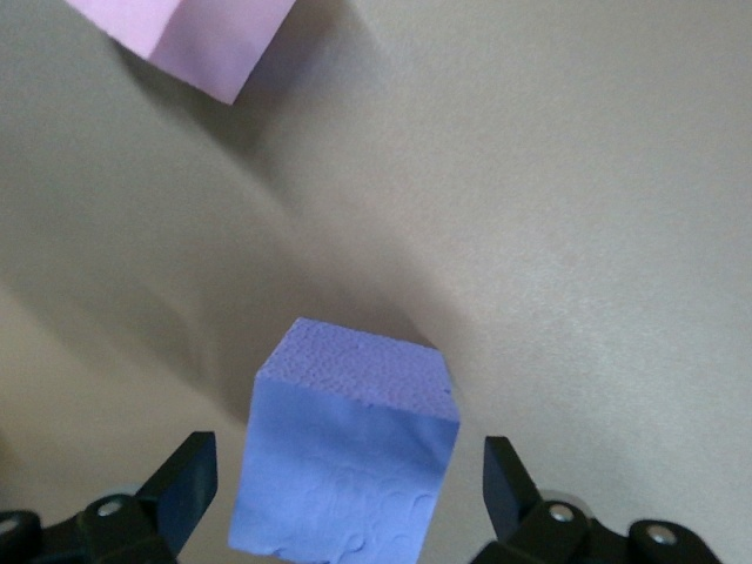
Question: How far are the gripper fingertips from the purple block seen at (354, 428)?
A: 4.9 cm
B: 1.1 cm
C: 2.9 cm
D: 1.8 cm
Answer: A

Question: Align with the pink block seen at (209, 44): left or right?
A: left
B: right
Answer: A

